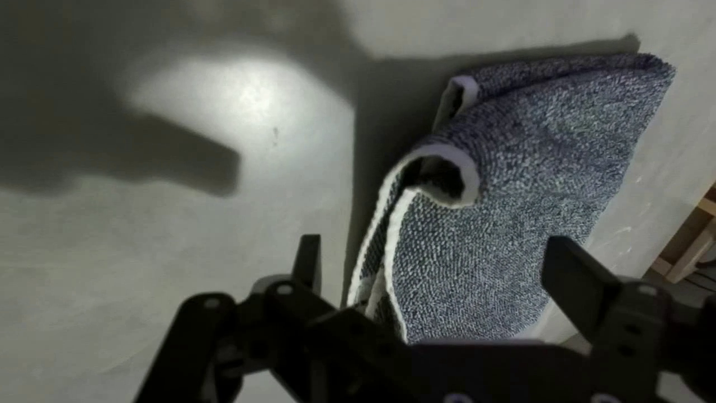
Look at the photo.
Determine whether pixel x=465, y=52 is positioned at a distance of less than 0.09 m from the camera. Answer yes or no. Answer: No.
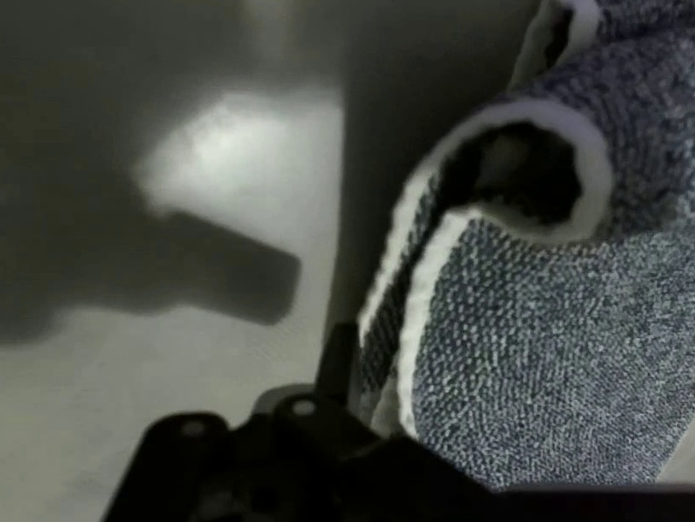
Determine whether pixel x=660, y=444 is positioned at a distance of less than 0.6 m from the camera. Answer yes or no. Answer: Yes.
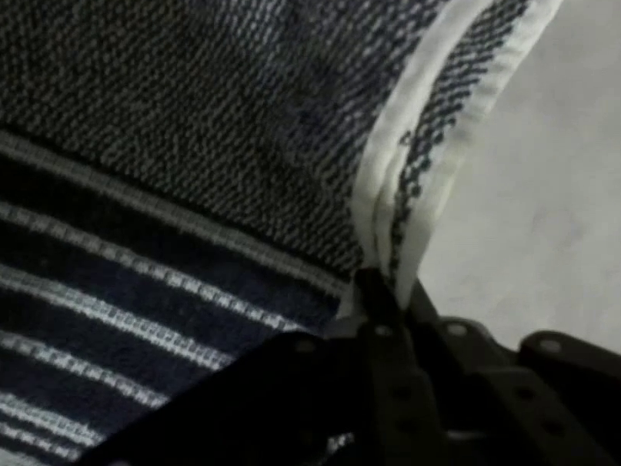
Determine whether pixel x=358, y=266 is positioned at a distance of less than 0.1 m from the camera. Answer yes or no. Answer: No.
